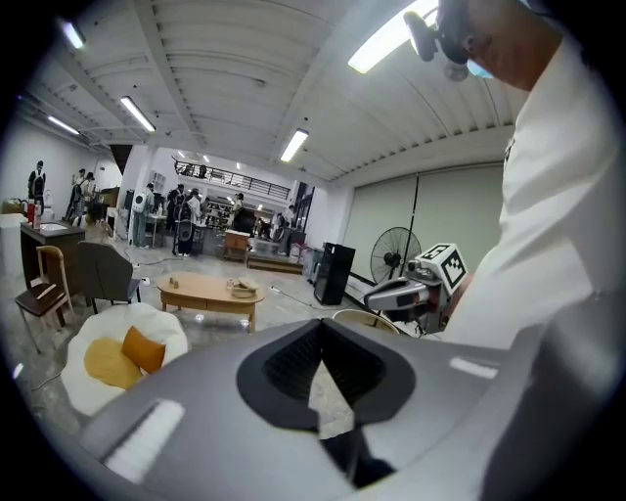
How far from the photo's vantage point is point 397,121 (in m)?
1.509

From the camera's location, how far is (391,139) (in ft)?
6.282

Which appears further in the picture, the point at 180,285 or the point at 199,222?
the point at 199,222

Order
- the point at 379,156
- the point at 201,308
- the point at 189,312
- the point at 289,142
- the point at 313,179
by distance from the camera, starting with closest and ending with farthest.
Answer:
1. the point at 201,308
2. the point at 189,312
3. the point at 289,142
4. the point at 379,156
5. the point at 313,179

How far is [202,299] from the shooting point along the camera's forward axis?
963 millimetres

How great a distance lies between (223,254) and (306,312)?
270.6 centimetres

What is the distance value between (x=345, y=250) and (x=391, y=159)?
1.970 meters

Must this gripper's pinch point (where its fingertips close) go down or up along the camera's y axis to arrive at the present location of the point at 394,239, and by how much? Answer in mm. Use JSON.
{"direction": "up", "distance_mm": 164}

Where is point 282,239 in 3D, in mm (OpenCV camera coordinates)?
(-1012, -289, 4535)

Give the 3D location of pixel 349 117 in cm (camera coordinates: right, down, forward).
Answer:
(51.4, -191.9, 171.3)

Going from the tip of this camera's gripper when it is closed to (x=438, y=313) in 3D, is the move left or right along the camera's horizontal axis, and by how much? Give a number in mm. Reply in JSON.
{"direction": "right", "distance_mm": 225}

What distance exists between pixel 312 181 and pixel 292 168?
70.7cm

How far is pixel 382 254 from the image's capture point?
1743 mm

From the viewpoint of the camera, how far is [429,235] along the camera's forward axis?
188.1 cm

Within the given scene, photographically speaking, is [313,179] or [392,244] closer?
[392,244]

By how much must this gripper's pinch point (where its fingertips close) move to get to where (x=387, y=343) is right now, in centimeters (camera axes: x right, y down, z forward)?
(3.0, -0.4, -4.6)

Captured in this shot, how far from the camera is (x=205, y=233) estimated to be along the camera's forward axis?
3.495 metres

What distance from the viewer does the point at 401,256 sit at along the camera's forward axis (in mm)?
1563

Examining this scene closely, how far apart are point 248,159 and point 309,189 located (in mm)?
2802

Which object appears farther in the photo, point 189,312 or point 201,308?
point 189,312

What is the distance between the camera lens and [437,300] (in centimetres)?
20.5

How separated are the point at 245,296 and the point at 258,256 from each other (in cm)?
269.4

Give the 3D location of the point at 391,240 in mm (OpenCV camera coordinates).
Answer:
(933, -100, 1665)

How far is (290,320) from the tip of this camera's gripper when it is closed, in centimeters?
186.3

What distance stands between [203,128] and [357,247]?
172.11 inches

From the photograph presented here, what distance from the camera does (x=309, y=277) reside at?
347.6cm

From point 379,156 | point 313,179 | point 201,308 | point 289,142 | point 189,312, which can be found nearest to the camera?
point 201,308
